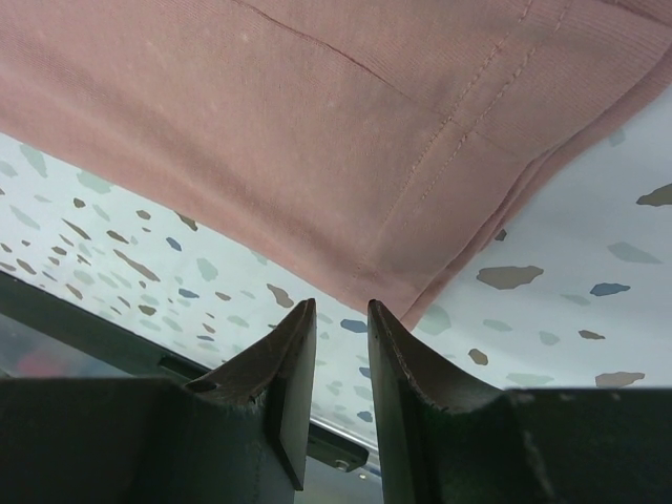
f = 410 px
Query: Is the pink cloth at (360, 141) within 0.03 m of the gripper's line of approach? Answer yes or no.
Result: no
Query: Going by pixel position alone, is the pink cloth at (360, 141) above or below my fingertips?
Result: above
